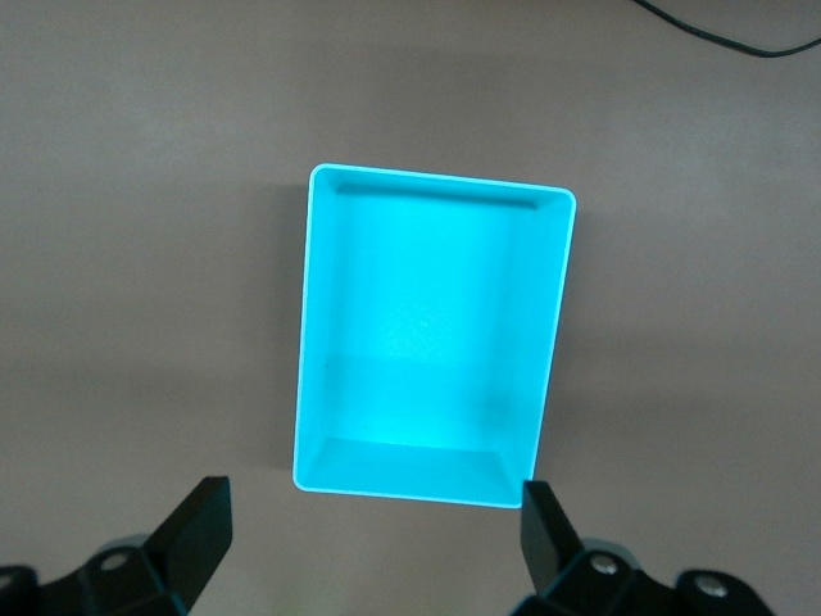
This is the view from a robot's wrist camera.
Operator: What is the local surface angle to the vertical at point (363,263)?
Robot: 89°
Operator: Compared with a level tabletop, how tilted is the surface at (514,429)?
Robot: 85°
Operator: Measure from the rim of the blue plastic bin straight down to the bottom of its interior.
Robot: 94 mm
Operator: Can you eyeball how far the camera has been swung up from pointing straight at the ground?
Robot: 10°
